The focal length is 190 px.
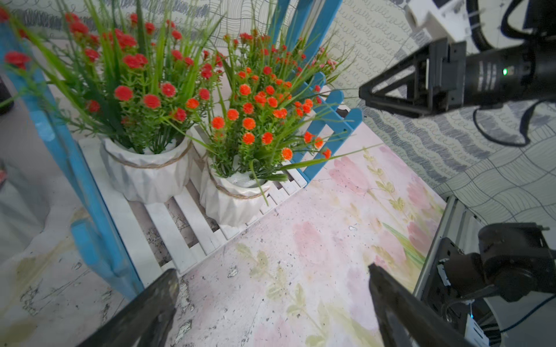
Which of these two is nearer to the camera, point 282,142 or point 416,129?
point 282,142

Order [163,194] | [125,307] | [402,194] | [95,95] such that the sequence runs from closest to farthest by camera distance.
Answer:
[125,307], [95,95], [163,194], [402,194]

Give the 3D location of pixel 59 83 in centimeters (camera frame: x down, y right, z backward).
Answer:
(-5.0, -13.4, -12.1)

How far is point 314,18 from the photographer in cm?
27.3

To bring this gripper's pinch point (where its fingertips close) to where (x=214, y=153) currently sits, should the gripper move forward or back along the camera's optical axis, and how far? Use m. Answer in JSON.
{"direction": "forward", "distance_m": 0.086}

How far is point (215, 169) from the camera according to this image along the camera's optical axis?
19.7 centimetres

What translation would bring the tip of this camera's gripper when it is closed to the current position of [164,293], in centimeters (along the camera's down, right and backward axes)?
(-0.1, -4.7, 1.2)

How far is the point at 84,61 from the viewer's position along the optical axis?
0.433ft

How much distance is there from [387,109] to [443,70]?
0.194 ft

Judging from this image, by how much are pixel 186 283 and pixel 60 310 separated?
0.107 m

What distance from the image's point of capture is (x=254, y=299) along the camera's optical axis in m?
0.242

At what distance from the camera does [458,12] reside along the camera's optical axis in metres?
0.226

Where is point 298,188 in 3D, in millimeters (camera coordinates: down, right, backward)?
(33, 44, -353)

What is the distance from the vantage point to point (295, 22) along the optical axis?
0.937ft

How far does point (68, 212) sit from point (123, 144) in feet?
0.388

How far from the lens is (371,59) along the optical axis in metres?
0.634

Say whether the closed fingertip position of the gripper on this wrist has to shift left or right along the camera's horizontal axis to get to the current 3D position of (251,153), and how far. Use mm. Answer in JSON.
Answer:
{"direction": "left", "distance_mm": 21}

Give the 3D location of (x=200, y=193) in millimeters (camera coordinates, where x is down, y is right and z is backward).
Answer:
(29, -97, -255)

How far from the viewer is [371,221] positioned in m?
0.395

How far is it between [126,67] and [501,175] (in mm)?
778

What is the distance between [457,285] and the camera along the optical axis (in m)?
0.333

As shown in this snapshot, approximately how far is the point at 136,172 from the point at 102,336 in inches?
6.59

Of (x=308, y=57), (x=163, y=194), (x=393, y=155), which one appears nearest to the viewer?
(x=163, y=194)

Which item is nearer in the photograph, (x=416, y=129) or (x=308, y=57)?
(x=308, y=57)

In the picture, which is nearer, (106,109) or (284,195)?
(106,109)

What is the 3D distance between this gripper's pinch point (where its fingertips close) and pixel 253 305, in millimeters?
180

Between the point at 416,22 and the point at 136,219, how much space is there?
421mm
